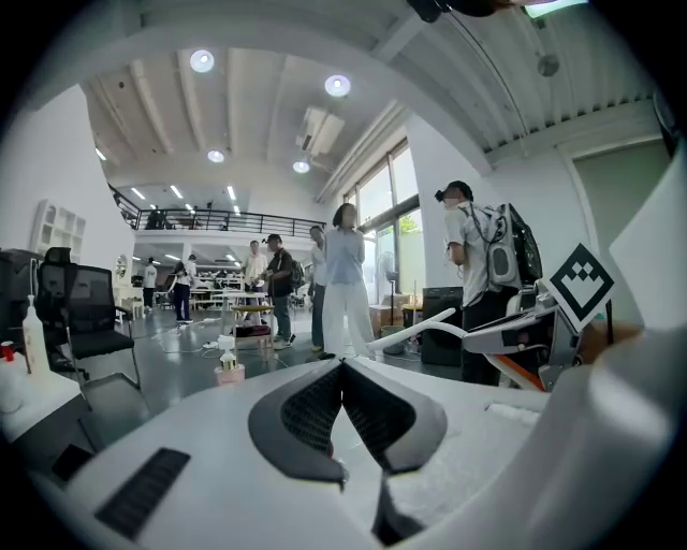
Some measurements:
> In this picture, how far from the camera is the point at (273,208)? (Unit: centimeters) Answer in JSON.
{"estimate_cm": 512.5}
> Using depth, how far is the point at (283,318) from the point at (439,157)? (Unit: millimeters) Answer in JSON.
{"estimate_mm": 3996}
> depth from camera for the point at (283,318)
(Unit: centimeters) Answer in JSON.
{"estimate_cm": 235.4}
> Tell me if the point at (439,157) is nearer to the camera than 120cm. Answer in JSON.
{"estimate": false}
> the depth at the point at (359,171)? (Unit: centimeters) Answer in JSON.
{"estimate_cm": 440.4}
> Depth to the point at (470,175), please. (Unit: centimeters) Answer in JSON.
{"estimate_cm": 200.4}
